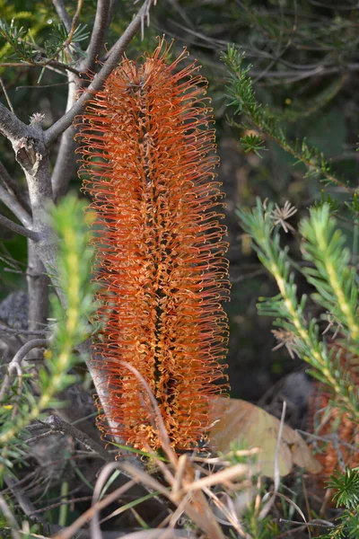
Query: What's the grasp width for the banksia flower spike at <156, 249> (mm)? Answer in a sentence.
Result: The width of the banksia flower spike at <156, 249> is 57 millimetres.
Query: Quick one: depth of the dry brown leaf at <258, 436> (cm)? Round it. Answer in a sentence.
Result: The camera is separated from the dry brown leaf at <258, 436> by 46 centimetres.
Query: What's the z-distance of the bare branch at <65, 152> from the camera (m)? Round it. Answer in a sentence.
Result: In camera coordinates, the bare branch at <65, 152> has a depth of 0.48 metres.
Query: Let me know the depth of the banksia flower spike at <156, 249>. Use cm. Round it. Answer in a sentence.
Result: Relative to the camera, the banksia flower spike at <156, 249> sits at a depth of 40 centimetres.
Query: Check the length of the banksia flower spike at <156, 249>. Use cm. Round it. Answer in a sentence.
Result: Taking its longest dimension, the banksia flower spike at <156, 249> measures about 18 centimetres.
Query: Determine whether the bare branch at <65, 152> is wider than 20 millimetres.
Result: Nope.
